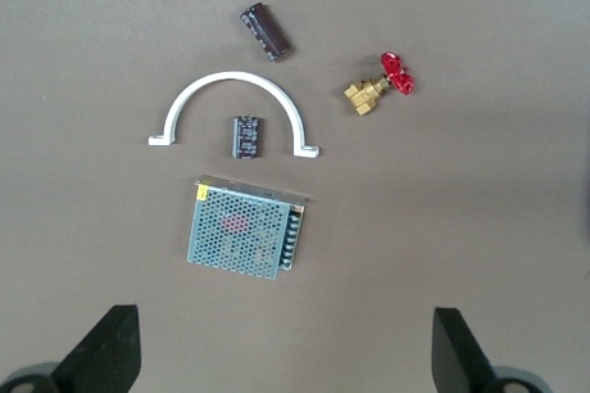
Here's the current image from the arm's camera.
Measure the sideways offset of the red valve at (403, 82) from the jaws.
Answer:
0.103 m right
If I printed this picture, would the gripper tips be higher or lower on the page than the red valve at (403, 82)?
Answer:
lower
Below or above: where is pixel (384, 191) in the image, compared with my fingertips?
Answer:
above
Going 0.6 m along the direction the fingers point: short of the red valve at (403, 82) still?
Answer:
no
